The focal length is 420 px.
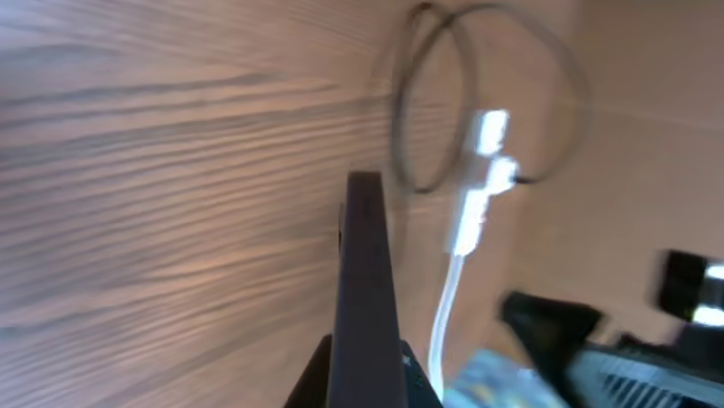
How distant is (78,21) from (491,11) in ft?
1.49

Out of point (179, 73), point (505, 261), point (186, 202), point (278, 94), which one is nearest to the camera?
point (179, 73)

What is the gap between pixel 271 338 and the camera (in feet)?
1.16

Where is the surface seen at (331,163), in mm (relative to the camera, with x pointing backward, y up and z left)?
(-349, 33, 25)

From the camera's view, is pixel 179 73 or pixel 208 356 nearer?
pixel 179 73

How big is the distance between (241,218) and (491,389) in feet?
3.18

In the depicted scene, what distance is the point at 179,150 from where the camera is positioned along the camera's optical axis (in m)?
0.24

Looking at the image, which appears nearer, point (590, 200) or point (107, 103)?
point (107, 103)

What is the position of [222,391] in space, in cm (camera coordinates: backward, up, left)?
(-32.2, -14.3, 10.6)

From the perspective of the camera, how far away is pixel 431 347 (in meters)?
0.70

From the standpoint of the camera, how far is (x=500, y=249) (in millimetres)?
876

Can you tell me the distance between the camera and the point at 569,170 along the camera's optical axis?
0.87 m

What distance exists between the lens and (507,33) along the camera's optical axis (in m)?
0.57

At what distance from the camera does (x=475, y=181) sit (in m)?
0.56

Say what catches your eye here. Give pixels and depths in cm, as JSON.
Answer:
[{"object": "socket", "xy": [482, 183], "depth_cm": 55.2}]

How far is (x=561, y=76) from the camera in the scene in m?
0.86

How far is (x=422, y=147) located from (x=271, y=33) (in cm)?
24.3

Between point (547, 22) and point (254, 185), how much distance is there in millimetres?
623
